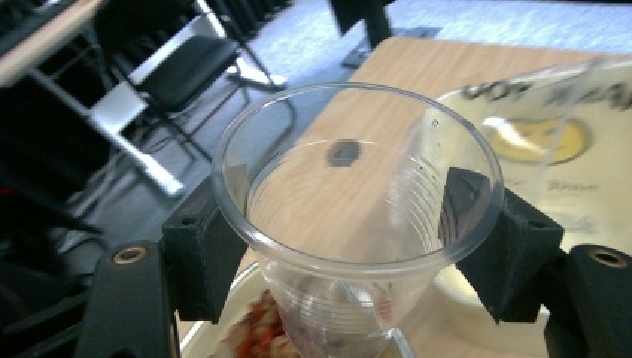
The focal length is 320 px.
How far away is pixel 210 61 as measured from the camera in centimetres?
117.7

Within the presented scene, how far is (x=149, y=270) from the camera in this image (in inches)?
2.51

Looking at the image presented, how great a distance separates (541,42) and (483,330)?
4.556 feet

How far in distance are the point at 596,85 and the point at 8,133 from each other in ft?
6.743

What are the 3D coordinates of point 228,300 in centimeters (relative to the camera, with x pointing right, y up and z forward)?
(-6.2, -8.6, 23.1)

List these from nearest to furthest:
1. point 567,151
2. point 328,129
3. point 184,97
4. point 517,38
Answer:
point 328,129 → point 567,151 → point 184,97 → point 517,38

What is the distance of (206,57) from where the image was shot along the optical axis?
1207 millimetres

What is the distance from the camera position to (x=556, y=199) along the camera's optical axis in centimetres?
29.0

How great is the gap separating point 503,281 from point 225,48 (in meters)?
1.295

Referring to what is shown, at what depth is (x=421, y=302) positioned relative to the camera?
297mm

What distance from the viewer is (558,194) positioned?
28.7 centimetres

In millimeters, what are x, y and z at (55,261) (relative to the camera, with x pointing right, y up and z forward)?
(-1133, -358, 1396)

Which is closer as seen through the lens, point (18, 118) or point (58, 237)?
point (18, 118)

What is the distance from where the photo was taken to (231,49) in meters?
1.205

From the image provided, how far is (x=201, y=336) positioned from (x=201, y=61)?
116.9 centimetres

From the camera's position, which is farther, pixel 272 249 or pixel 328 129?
pixel 328 129

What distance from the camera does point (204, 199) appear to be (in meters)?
0.082
